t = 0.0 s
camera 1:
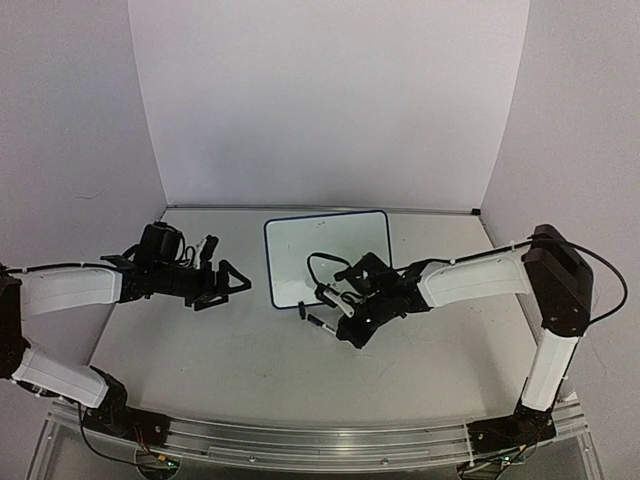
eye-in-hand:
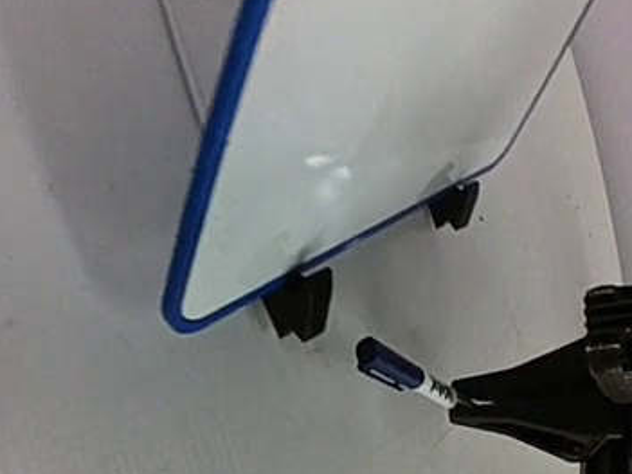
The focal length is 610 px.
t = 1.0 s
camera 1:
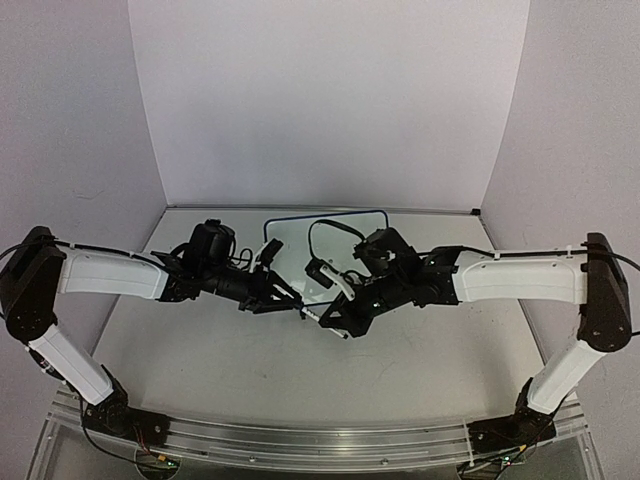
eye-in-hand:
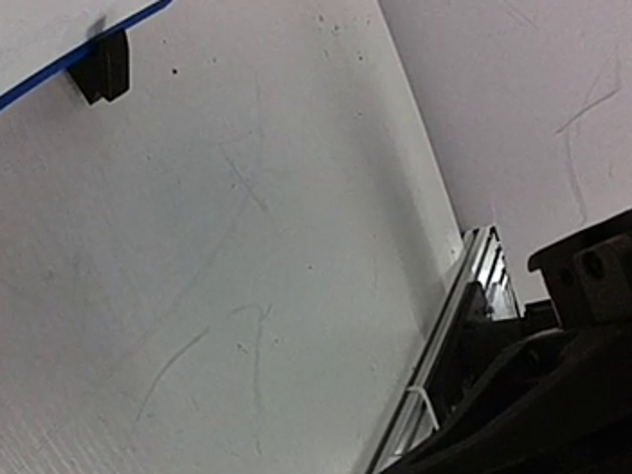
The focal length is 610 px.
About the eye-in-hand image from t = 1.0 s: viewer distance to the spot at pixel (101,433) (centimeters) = 23
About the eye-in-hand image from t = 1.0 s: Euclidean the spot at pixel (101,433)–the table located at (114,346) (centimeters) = 4
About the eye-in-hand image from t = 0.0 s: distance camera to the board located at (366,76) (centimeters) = 19
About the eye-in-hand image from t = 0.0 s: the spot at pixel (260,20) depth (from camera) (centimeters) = 14
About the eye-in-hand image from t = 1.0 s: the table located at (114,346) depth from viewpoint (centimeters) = 25
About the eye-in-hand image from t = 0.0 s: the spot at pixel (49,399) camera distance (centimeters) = 19
